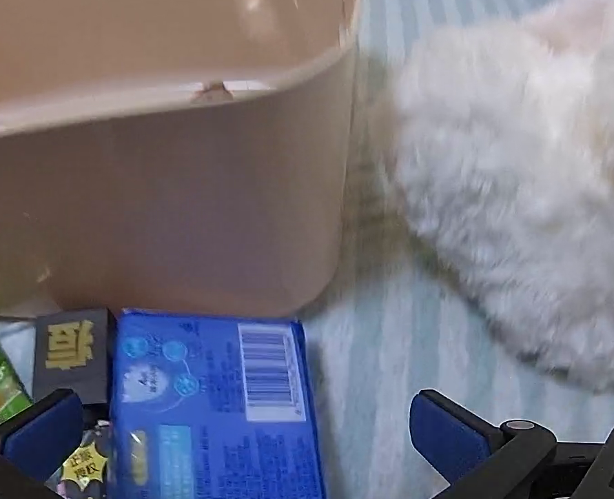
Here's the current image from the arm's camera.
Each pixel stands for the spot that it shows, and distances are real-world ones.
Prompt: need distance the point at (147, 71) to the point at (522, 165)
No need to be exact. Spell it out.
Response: Two hundred forty-nine millimetres.

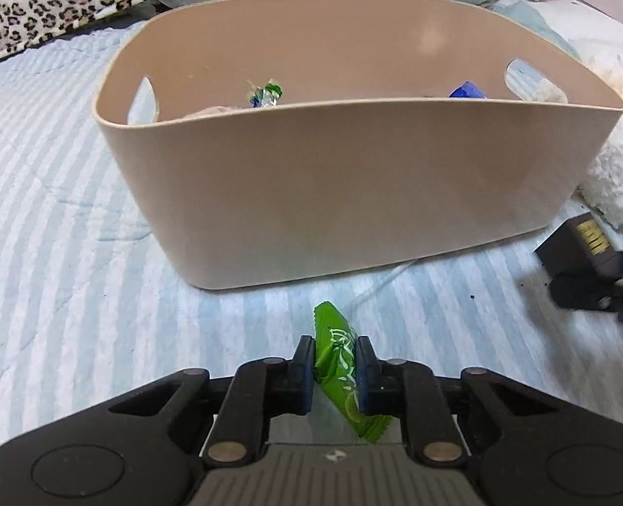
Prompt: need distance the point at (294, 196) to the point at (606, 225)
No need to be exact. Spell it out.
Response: Two hundred eighty-four millimetres.

